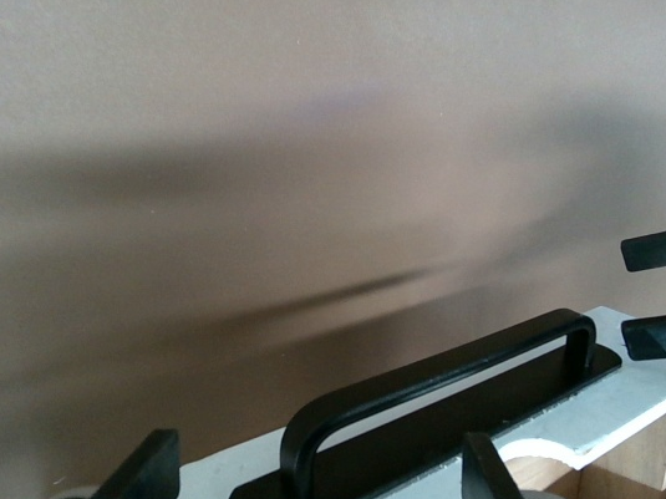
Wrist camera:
Q1. Could you estimate how far the point at (x=120, y=398) is from the camera?
A1. about 28 centimeters

Q2. Can you see a handle?
A2. yes

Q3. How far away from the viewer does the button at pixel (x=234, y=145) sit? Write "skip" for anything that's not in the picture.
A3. skip

